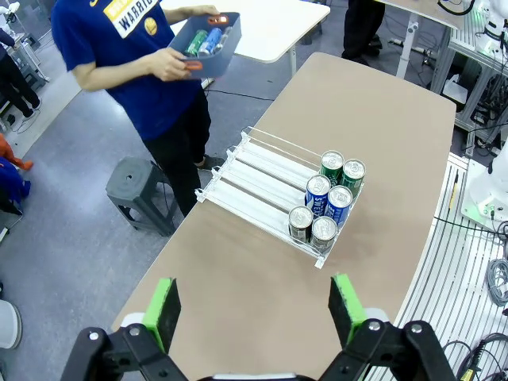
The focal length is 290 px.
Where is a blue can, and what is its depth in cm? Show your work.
Location: (318, 186)
Endpoints: (305, 192), (326, 198)
Span in the image = sqrt((326 - 305)^2 + (198 - 192)^2) = 22 px
Physical span: about 4.6 cm
Depth = focal length * physical span / span in the image = 290 * 4.6 / 22 = 60.6 cm
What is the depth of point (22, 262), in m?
1.765
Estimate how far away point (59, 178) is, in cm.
212.5
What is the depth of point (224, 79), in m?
2.293
